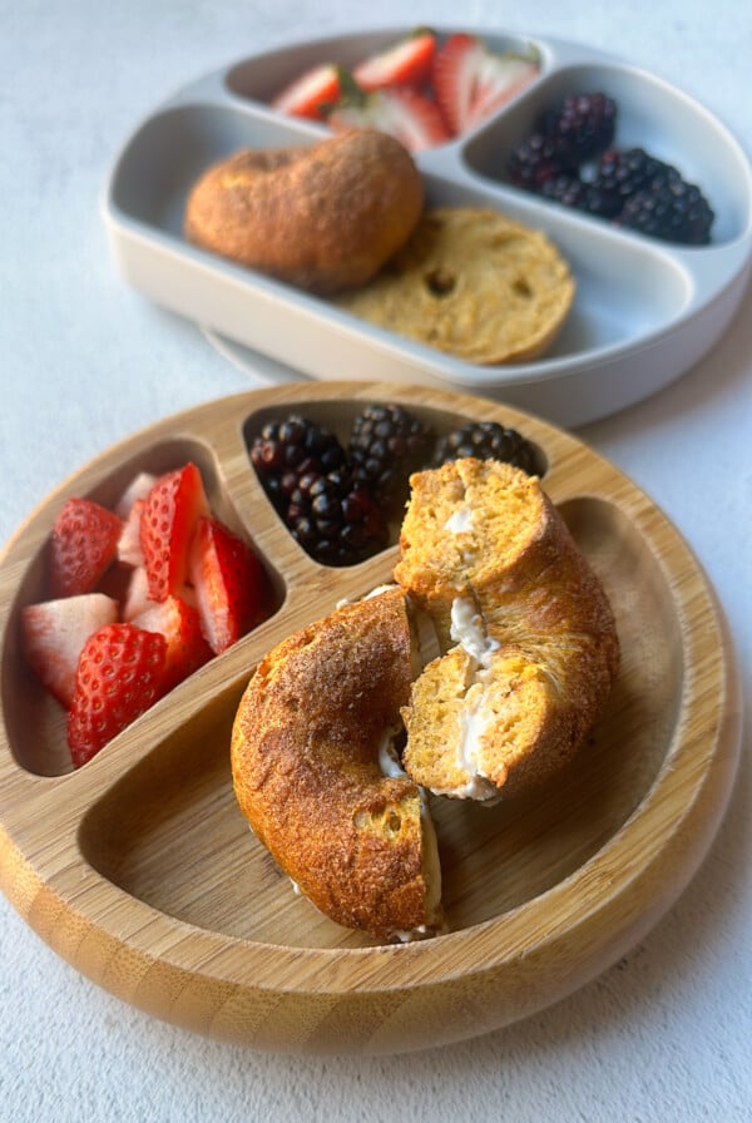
A grasp on the golden brown bagel crust at 337,768 requires a jaw opening of about 4.1 centimeters.
A grasp on the sliced strawberry at 113,686 requires a jaw opening of about 2.1 centimeters.
The longest measurement of the whole bagel at 311,209 is around 7.7 centimeters.
Taking the blackberry at 488,446 and the golden brown bagel crust at 337,768 at their real sizes, the bigger is the golden brown bagel crust.
The actual length of the sliced strawberry at 113,686 is close to 3.8 centimeters.
Of the golden brown bagel crust at 337,768 and the whole bagel at 311,209, the lower depth value goes to the golden brown bagel crust.
